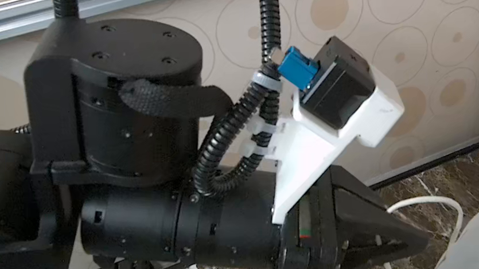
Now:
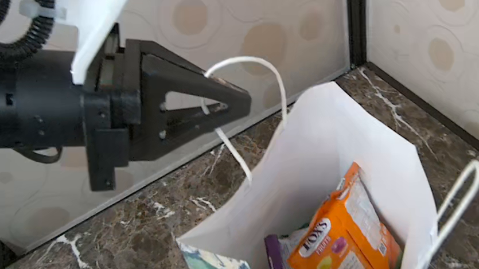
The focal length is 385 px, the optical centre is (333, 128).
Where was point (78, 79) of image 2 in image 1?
[277, 219]
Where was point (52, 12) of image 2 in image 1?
[264, 150]
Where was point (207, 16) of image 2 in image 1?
hidden
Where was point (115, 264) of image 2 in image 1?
out of view
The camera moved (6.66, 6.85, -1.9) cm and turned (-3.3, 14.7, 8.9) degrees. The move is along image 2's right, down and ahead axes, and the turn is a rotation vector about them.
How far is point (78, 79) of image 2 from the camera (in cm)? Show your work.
Match in image 1: (277, 219)
Lens distortion: small, but non-square pixels can throw off triangulation
Depth by eye ≈ 21.7 cm
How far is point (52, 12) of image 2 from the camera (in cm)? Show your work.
Match in image 1: (264, 150)
Lens distortion: small, but non-square pixels can throw off triangulation
Depth by eye ≈ 21.2 cm
